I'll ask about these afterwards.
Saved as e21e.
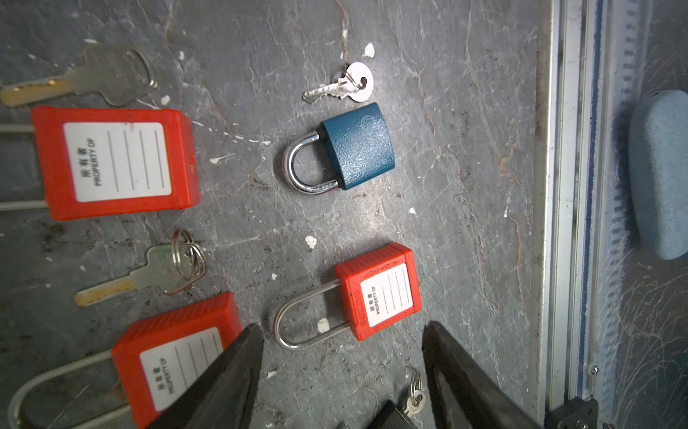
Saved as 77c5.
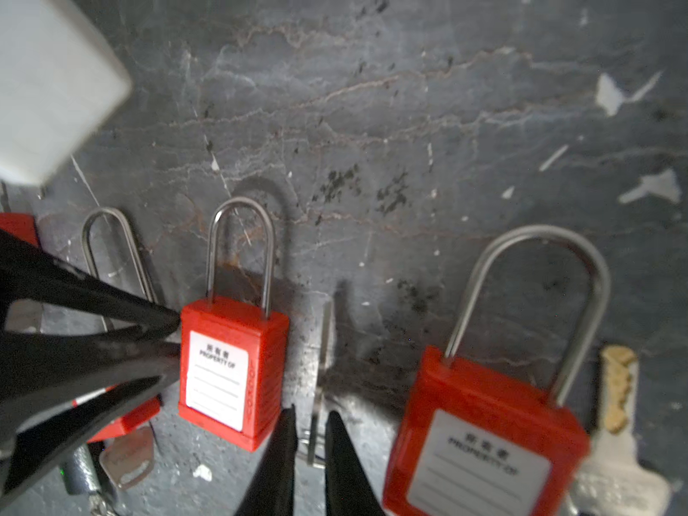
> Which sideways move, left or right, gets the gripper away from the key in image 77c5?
left
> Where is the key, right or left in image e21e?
left
